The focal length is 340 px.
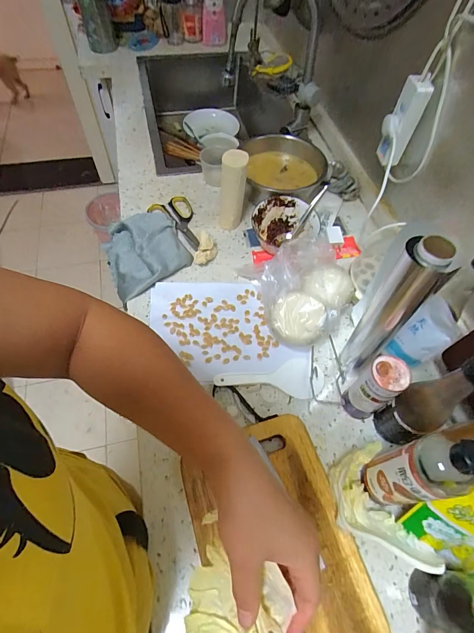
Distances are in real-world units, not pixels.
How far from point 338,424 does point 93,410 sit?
104.8 centimetres

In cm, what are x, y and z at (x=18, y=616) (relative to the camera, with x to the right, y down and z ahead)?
(-11.4, 15.6, 17.7)

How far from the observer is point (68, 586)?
213mm

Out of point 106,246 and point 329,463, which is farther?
point 106,246

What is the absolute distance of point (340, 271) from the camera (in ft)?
2.063

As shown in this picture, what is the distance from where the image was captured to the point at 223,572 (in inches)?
10.90

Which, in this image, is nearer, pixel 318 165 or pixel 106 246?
pixel 106 246

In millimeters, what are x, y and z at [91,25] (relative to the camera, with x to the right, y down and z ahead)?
(-489, -977, 1142)

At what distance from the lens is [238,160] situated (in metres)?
0.644

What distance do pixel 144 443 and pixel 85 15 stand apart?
4.719 feet

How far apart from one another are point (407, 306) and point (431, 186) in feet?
1.216

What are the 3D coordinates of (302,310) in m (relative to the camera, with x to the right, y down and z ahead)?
(0.112, -0.009, 0.580)

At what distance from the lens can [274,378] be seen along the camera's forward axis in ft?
1.916

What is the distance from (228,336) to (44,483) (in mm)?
439

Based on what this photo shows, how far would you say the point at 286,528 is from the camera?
242mm

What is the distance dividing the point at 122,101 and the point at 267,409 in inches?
40.51

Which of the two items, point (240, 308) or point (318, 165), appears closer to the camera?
point (240, 308)

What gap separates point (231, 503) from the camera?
24.5 centimetres

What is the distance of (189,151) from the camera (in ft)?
3.437

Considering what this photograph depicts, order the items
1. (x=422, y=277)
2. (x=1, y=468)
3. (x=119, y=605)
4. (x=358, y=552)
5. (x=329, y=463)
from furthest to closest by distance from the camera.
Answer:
1. (x=329, y=463)
2. (x=358, y=552)
3. (x=422, y=277)
4. (x=119, y=605)
5. (x=1, y=468)

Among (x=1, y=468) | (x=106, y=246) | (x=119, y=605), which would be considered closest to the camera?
(x=1, y=468)

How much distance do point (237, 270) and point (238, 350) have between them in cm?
18.4

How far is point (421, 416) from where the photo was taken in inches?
18.28
